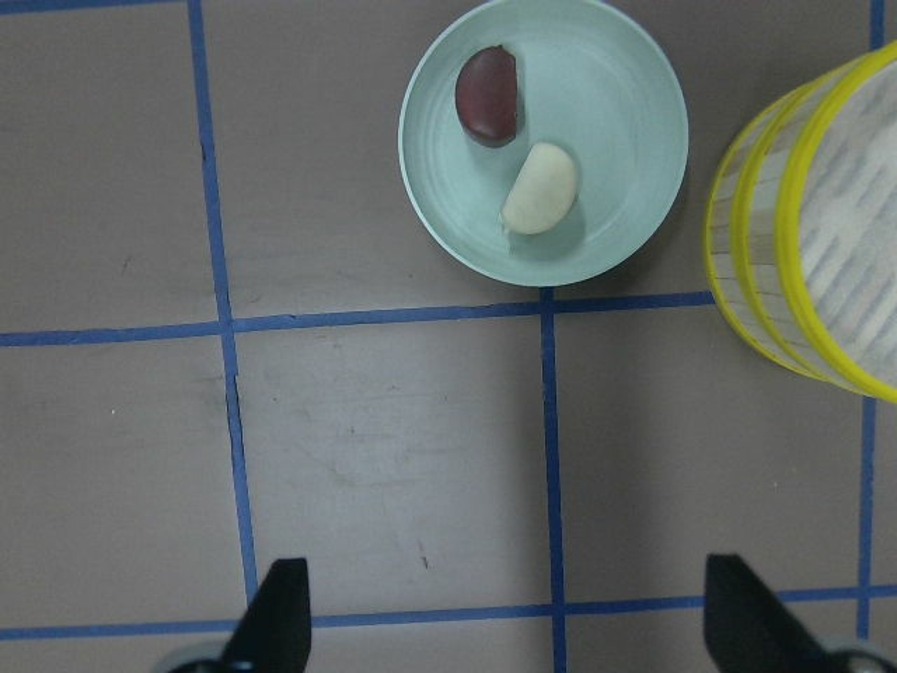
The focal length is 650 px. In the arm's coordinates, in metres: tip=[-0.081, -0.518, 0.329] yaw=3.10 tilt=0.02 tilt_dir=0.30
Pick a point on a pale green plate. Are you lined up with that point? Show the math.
Pale green plate: pixel (596, 83)
Going straight down, the gripper lands at: (477, 365)
Offset right in the image ~ 0.086 m
Offset up in the image ~ 0.203 m
Image right, in the arm's axes = (cos(yaw), sin(yaw)) = (cos(3.10), sin(3.10)) = (-0.999, 0.042)
Image up, in the arm's axes = (-sin(yaw), cos(yaw)) = (-0.042, -0.999)
Move = offset right * image right + offset up * image up = 0.086 * (-0.999, 0.042) + 0.203 * (-0.042, -0.999) = (-0.094, -0.199) m
Target = tip + move = (-0.081, -0.518) + (-0.094, -0.199) = (-0.175, -0.717) m
Distance to move = sqrt((-0.094)**2 + (-0.199)**2) = 0.220 m
Lined up (within 0.02 m)? 0.220 >= 0.02, so no
